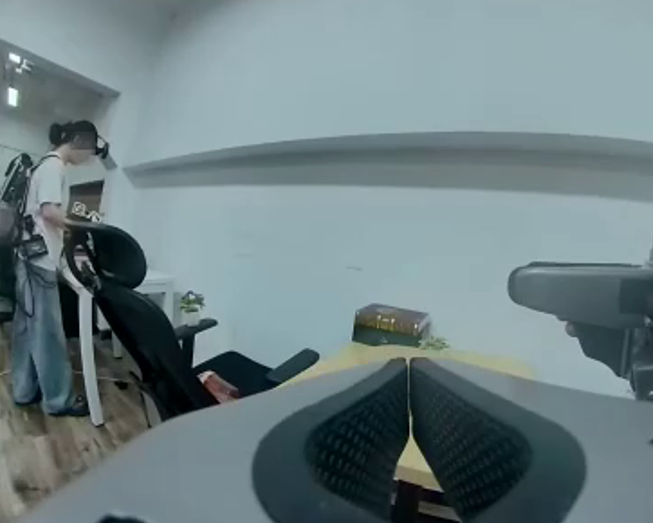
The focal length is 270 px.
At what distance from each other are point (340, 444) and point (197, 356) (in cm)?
180.4

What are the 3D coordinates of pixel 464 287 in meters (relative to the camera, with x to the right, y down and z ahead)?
(0.479, 0.102, 0.876)

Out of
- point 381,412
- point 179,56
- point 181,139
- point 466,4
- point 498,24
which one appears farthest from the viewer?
point 179,56

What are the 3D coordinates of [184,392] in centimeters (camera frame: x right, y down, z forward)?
(-38.2, 34.2, 69.2)

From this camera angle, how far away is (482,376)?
0.281 ft

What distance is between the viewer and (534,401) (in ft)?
0.204

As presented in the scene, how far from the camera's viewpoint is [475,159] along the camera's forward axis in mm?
848

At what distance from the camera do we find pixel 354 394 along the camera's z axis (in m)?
0.087

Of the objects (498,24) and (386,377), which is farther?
(498,24)

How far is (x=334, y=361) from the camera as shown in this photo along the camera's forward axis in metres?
0.779

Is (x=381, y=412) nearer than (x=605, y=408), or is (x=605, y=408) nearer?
(x=605, y=408)

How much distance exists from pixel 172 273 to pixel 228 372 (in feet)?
2.934

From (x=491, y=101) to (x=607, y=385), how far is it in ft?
3.579

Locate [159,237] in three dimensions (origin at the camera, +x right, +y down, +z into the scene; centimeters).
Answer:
(-117.1, -14.7, 186.1)

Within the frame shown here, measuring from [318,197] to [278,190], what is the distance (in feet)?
0.766

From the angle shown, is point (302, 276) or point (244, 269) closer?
point (302, 276)

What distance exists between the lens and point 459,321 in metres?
0.886

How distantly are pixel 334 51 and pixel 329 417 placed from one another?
4.377 feet

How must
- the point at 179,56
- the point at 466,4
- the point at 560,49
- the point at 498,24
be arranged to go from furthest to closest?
the point at 179,56 > the point at 466,4 > the point at 498,24 > the point at 560,49

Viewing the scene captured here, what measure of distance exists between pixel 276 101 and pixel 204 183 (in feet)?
2.372

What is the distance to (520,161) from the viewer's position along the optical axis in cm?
76.3

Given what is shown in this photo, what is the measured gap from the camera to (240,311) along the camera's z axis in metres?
1.420

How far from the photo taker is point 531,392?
0.068 metres
